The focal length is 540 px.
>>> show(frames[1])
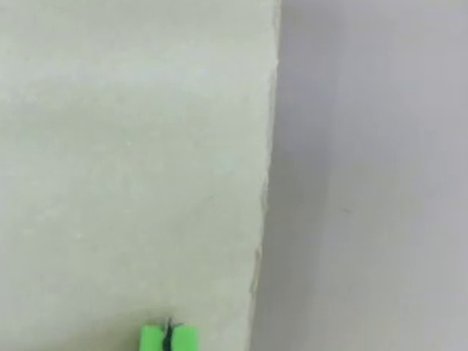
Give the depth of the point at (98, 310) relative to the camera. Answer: I'd say 152 mm.
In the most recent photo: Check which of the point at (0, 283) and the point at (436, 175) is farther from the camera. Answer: I'd go with the point at (436, 175).
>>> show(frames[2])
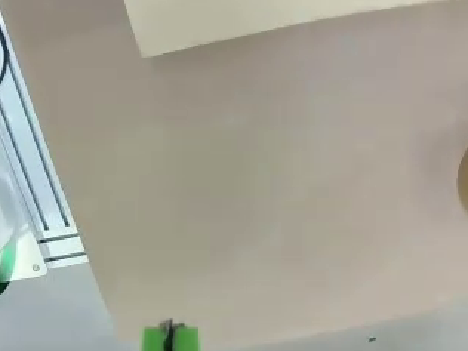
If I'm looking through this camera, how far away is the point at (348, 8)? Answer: It's 342 mm away.
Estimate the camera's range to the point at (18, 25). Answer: It's about 433 mm away.
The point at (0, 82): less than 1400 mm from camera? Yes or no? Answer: yes
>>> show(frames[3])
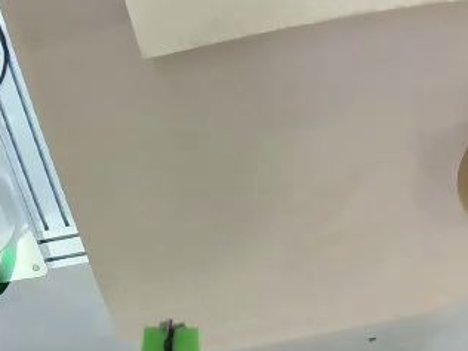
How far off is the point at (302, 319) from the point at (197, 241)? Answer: Somewhere around 150 mm.
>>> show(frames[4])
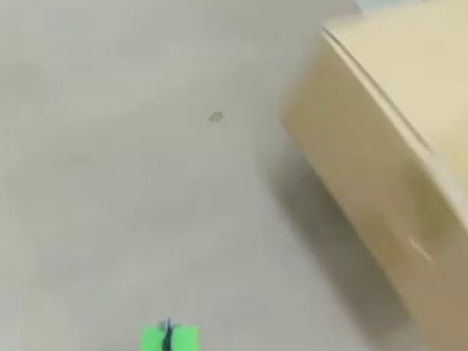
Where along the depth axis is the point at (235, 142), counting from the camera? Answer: Looks like 519 mm.
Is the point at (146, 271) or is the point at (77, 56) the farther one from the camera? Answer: That's the point at (77, 56).
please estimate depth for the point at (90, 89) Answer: Somewhere near 521 mm.
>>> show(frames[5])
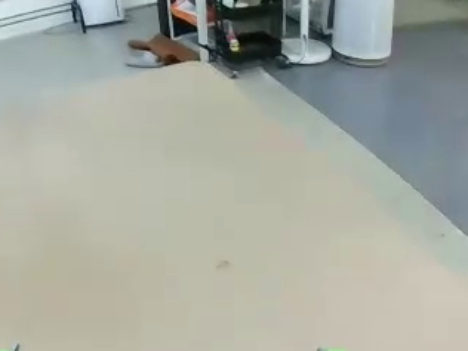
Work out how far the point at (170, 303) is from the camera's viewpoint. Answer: Somewhere near 560 mm.
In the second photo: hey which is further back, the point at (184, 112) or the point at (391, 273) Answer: The point at (391, 273) is further.
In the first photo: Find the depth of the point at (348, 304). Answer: 229 mm or so.
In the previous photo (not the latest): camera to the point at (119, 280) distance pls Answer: Around 449 mm.
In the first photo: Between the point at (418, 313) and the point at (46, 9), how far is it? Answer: Roughly 200 mm in a straight line.
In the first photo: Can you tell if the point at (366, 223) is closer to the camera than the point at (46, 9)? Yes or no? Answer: no
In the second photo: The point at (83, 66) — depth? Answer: Estimated at 453 mm.
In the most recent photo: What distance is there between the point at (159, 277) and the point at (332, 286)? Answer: Looks like 192 mm.
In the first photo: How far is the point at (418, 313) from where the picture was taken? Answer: Around 235 mm.
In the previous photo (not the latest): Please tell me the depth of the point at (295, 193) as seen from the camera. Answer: Its depth is about 505 mm.
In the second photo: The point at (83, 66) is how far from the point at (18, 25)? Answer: Roughly 69 mm in a straight line.
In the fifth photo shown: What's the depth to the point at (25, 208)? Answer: I'd estimate 706 mm.
